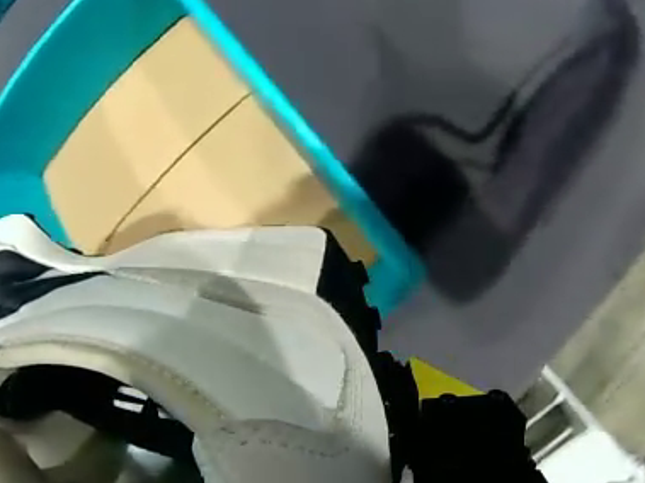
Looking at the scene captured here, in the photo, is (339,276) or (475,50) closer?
(339,276)

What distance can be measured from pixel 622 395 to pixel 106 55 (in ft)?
6.50

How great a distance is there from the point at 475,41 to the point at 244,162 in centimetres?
28.6

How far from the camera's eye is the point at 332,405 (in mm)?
68

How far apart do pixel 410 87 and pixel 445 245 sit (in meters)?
0.17

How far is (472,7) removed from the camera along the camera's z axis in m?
0.33

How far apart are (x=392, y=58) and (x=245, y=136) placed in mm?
172

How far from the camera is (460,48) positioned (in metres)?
0.33

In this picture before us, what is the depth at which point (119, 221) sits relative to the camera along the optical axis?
1.182 feet

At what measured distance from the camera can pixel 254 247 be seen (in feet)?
0.37

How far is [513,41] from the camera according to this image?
1.073 ft

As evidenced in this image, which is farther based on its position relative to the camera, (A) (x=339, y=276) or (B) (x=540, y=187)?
(B) (x=540, y=187)

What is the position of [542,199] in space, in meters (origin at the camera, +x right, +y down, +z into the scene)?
(0.238, -0.044, 0.339)

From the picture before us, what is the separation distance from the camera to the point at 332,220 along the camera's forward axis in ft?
1.14

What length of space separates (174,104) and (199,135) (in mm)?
51

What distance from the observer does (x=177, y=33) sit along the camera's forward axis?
0.34 m

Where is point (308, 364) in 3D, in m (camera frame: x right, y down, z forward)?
(-0.003, 0.026, 0.074)

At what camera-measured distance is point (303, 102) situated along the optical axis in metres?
0.35

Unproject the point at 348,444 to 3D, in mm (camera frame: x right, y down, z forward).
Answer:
(4, 41, 64)

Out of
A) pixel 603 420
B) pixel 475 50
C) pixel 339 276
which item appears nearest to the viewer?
pixel 339 276

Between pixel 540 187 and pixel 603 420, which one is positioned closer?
pixel 540 187

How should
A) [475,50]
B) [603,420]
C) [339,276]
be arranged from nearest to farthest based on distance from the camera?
[339,276]
[475,50]
[603,420]

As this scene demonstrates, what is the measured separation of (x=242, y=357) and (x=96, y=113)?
0.42m
